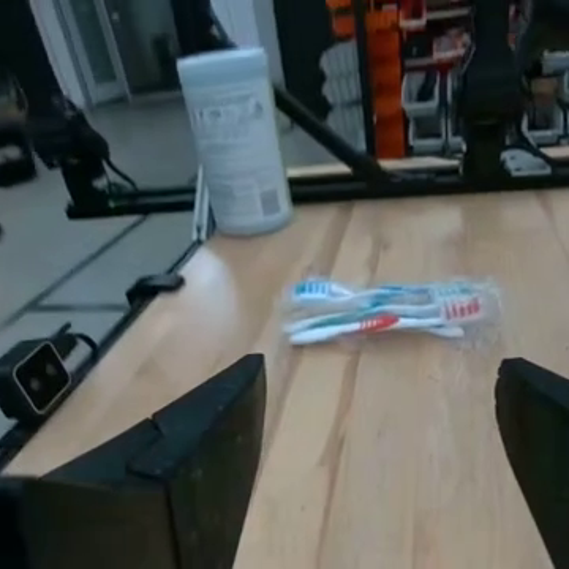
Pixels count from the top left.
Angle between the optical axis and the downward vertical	61 degrees
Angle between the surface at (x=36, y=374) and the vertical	4 degrees
